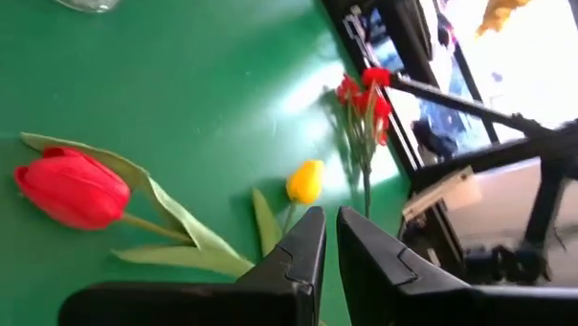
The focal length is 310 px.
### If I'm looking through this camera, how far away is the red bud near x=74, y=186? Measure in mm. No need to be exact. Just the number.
147

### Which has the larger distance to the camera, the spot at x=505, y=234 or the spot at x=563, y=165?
spot at x=505, y=234

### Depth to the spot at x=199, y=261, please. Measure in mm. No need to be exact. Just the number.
201

